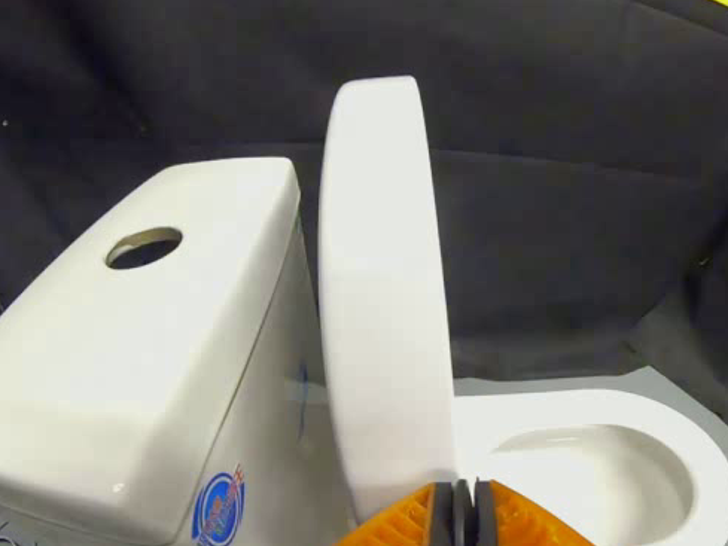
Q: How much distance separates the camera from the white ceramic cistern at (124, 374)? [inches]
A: 6.4 in
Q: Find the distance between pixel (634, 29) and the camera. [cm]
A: 63.6 cm
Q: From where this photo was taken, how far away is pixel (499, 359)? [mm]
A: 1066 mm
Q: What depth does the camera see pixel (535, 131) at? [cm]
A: 75.3 cm
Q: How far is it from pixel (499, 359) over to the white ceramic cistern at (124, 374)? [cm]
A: 100.4 cm
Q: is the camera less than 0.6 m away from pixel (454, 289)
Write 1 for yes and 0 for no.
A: 0
